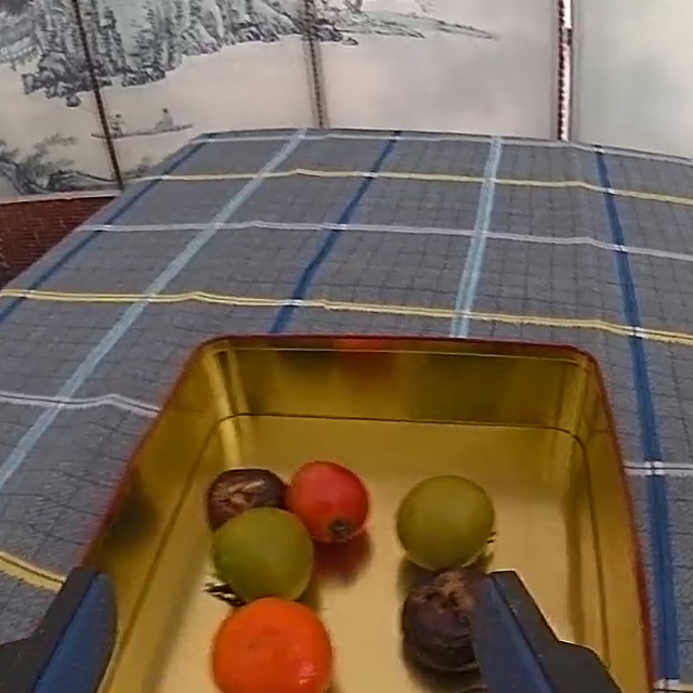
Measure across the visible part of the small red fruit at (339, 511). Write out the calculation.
True size: about 3.5 cm
Opposite edges: (301, 467), (360, 535)
Size in pixels = sqrt((360 - 301)^2 + (535 - 467)^2) = 90 px
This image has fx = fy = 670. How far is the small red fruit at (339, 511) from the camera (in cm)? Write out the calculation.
Depth = focal length * true size / size in pixels = 670 * 3.5 / 90 = 26.1 cm
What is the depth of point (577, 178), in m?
0.520
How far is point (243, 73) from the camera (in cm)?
117.2
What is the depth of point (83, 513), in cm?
29.4
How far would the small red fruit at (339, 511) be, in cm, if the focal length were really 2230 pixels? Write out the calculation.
Depth = focal length * true size / size in pixels = 2230 * 3.5 / 90 = 86.7 cm
